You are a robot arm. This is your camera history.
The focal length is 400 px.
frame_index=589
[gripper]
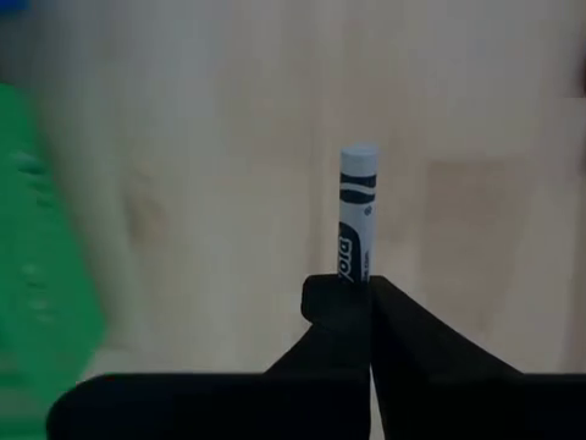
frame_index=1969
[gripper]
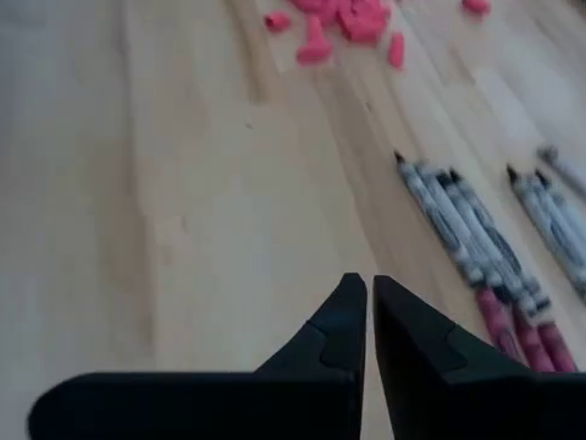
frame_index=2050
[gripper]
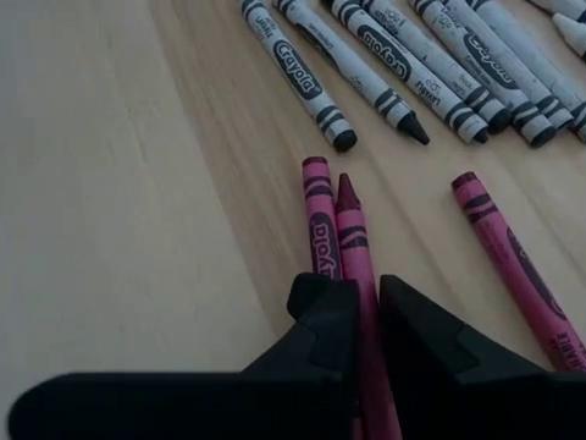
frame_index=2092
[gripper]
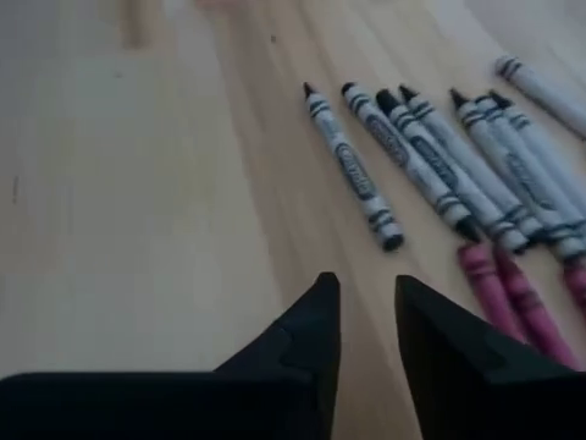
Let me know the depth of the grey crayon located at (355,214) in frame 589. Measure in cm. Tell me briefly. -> I'd say 9.0 centimeters.
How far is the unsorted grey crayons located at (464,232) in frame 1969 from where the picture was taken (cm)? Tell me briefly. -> 20.2 centimeters, roughly.
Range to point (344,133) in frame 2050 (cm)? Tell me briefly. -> I'd say 12.8 centimeters.
